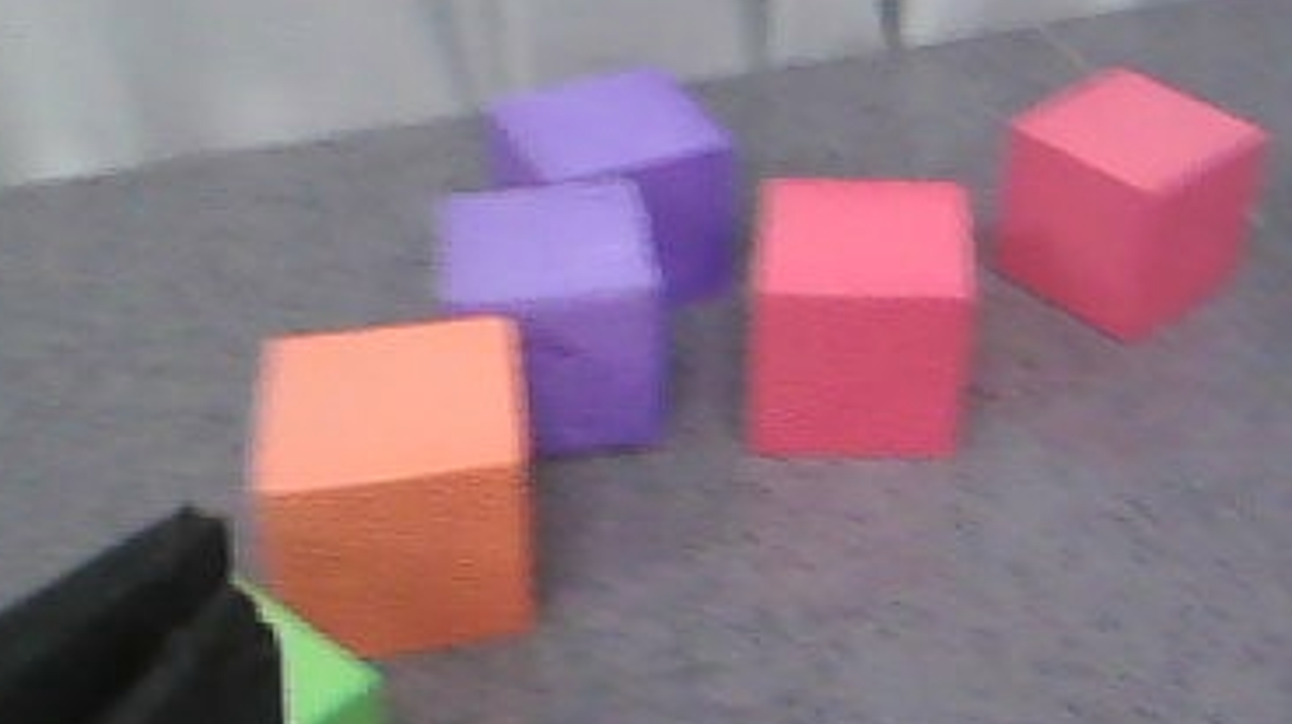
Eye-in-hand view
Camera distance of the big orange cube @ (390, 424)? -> Around 0.42 meters.
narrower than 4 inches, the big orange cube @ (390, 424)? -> Yes.
